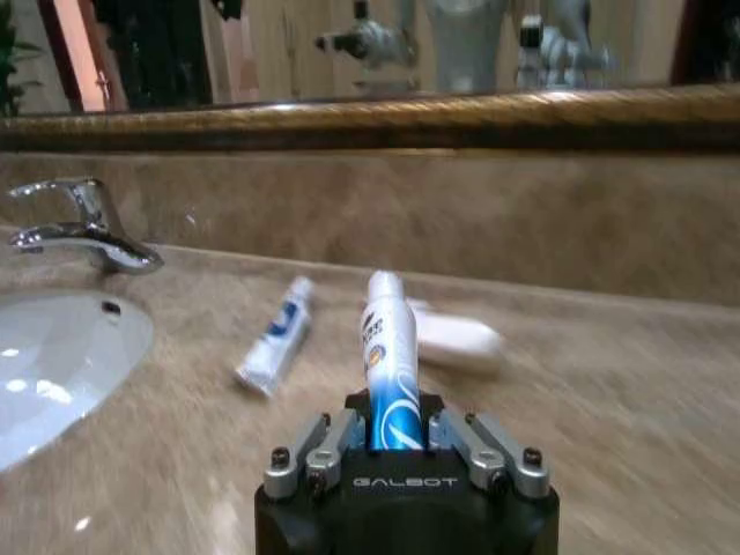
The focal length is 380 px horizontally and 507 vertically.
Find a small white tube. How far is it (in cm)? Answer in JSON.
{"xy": [268, 359], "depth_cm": 40.4}
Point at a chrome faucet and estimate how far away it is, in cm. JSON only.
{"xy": [98, 231], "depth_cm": 58.0}
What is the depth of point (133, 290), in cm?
56.7
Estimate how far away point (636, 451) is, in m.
0.286
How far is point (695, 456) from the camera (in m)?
0.280
